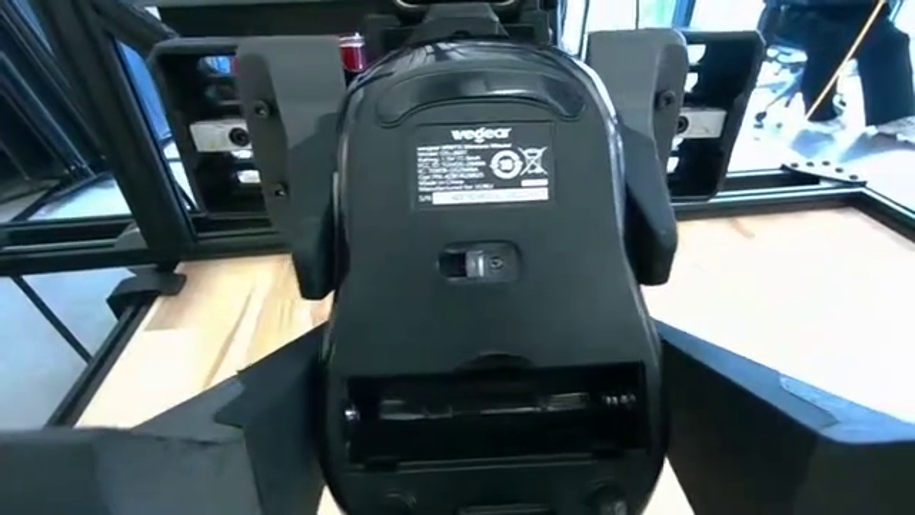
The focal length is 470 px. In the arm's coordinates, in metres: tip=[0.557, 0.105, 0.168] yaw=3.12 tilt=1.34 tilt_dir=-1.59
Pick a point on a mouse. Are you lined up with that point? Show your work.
Mouse: pixel (486, 215)
Spot straight below the gripper: (501, 337)
Gap right in the image ≈ -0.005 m
Gap up in the image ≈ -0.008 m (as if seen from straight overhead; perspective puts the point's pixel above the landing spot)
Image right, in the arm's axes = (cos(yaw), sin(yaw)) = (cos(3.12), sin(3.12)) = (-1.000, 0.022)
Image up, in the arm's axes = (-sin(yaw), cos(yaw)) = (-0.022, -1.000)
Move = gap right · image right + gap up · image up = -0.005 · (-1.000, 0.022) + (-0.008) · (-0.022, -1.000) = (0.005, 0.008) m
New position = tip + move = (0.557, 0.105) + (0.005, 0.008) = (0.562, 0.113) m
Distance to move = √(0.005² + 0.008²) = 0.009 m
Lined up (within 0.02 m)? 0.009 < 0.02, so yes
